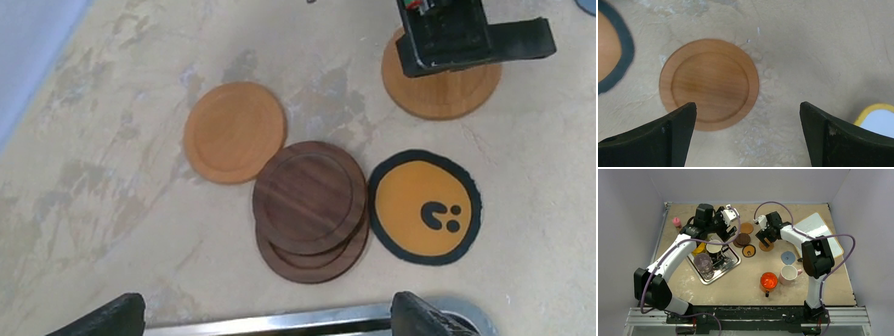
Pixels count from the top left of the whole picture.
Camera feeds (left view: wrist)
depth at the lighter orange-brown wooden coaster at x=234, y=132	39.8 cm
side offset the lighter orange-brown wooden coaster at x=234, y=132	left by 3.9 cm
